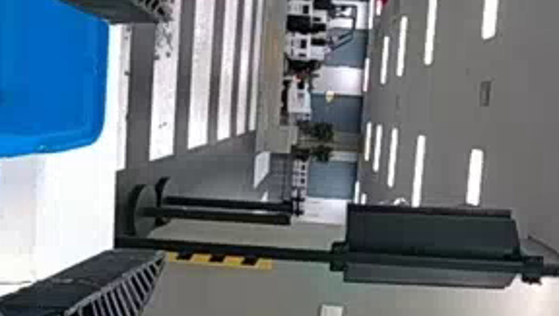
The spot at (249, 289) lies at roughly 2367 mm from the camera.
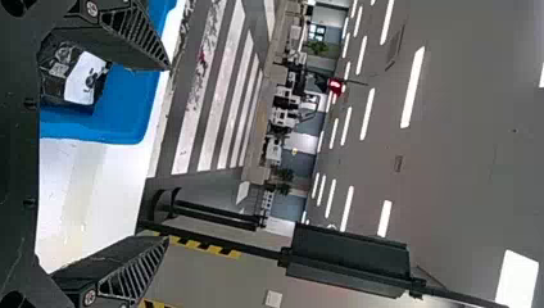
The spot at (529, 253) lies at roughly 1781 mm from the camera.
